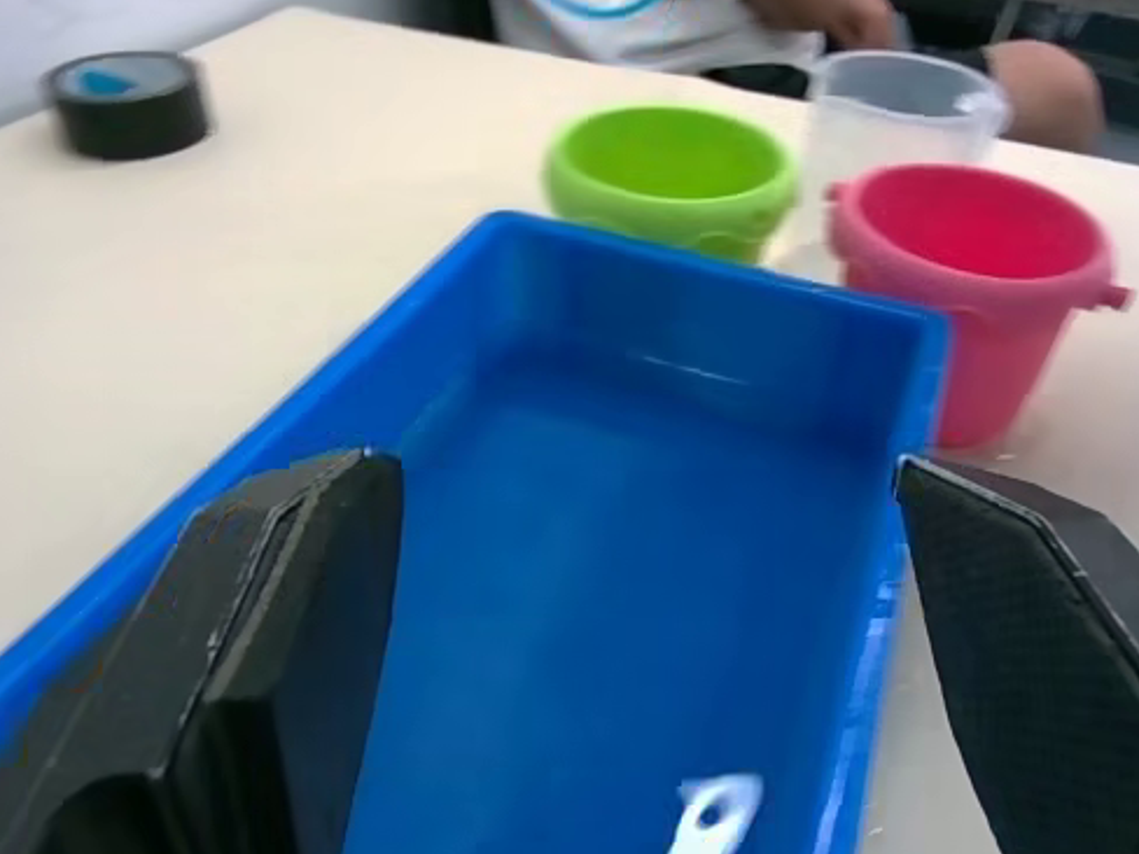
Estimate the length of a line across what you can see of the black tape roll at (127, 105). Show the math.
Actual size ≈ 8.2 cm
Edges: (60, 119), (200, 91)
Size in pixels = √((200 - 60)² + (119 - 91)²) = 143 px
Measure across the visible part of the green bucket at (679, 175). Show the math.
Actual size ≈ 10.5 cm
Edges: (555, 145), (793, 203)
Size in pixels = √((793 - 555)² + (203 - 145)²) = 245 px
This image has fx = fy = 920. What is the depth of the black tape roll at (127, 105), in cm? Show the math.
Depth = focal length · actual size / size in pixels = 920 · 8.2 / 143 = 52.8 cm
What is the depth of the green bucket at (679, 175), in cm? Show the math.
Depth = focal length · actual size / size in pixels = 920 · 10.5 / 245 = 39.4 cm
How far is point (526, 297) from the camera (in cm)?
36.8
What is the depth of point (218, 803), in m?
0.06
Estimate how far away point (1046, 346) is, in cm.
34.5
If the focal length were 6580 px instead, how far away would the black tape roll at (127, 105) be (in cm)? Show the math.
Depth = focal length · actual size / size in pixels = 6580 · 8.2 / 143 = 377.3 cm
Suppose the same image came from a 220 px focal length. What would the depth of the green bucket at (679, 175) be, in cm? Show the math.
Depth = focal length · actual size / size in pixels = 220 · 10.5 / 245 = 9.4 cm
